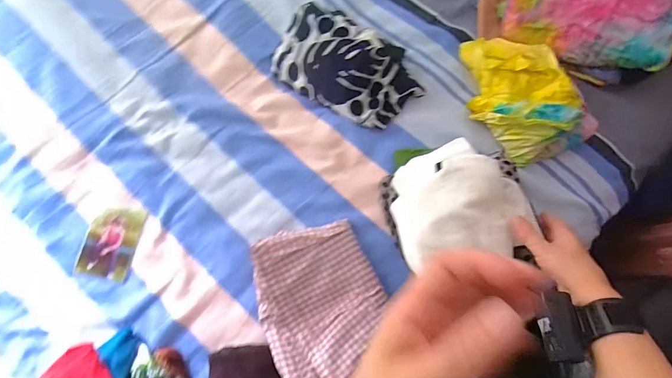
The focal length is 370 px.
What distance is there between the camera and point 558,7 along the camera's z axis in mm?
624

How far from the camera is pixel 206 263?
24.05 inches

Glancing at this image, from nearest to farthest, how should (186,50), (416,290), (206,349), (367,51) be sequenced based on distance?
(416,290) < (206,349) < (367,51) < (186,50)

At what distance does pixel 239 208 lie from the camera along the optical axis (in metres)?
0.633

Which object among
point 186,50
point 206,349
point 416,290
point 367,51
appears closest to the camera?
point 416,290

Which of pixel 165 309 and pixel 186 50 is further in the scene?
pixel 186 50

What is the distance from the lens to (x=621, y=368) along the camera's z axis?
0.331 meters

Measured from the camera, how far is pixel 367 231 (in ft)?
1.979

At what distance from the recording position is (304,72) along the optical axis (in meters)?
0.662

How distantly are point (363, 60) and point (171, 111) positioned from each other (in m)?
0.367

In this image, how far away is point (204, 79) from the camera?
0.698 metres

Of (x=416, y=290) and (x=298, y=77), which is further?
(x=298, y=77)

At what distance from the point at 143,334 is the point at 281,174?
0.338 m

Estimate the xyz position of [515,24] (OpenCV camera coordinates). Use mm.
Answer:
(314, -286, 644)

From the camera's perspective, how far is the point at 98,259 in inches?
24.54

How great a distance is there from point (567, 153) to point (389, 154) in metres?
0.300

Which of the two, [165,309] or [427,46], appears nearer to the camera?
[165,309]

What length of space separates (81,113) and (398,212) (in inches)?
24.14

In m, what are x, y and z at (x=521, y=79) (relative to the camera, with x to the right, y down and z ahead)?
(0.305, -0.179, 0.604)

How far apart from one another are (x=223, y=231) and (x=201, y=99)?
255 millimetres

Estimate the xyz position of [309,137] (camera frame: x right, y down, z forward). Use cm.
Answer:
(-4.6, -9.1, 65.7)

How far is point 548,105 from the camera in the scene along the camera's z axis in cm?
57.0

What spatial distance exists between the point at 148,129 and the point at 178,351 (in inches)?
15.59
